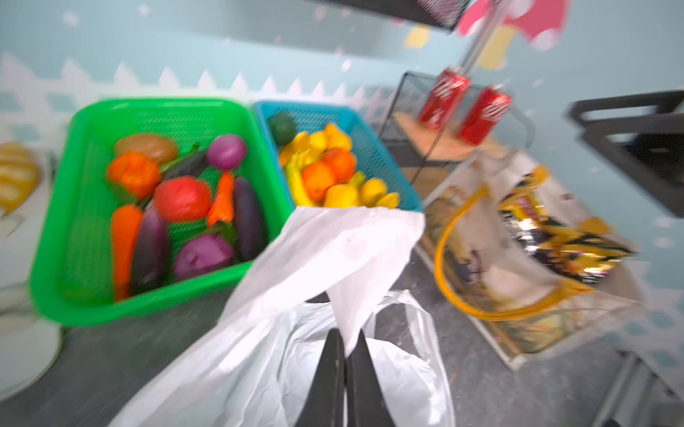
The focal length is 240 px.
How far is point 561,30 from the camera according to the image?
531mm

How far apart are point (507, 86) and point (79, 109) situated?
93.7cm

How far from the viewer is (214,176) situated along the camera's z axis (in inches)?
18.84

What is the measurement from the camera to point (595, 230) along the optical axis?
420 mm

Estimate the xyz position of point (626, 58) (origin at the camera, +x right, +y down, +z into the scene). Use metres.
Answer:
(0.561, -0.286, 0.459)

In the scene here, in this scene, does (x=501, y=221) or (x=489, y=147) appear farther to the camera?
(x=489, y=147)

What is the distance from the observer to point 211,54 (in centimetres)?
43.5

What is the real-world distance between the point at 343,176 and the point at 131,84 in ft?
1.321

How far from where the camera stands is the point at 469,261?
399 mm

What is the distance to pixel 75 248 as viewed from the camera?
29.1 centimetres

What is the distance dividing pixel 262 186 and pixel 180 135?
0.734ft

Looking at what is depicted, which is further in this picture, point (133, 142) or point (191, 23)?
point (133, 142)

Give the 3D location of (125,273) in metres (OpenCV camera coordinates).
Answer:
(-0.288, 0.074, 0.328)

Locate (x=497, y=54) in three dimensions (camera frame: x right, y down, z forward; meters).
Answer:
(0.430, -0.413, 0.650)

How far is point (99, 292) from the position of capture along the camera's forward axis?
0.305m

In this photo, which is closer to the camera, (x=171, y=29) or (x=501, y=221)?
(x=501, y=221)

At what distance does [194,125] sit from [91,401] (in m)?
0.420

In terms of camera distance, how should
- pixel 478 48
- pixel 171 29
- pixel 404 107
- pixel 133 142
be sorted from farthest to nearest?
pixel 478 48 → pixel 404 107 → pixel 133 142 → pixel 171 29

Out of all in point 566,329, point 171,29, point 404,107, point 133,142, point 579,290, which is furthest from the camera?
point 404,107

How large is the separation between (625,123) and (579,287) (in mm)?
203

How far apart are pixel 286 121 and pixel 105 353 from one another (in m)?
0.442

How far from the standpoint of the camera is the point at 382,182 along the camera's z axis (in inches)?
21.50

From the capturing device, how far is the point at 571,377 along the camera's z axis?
450mm
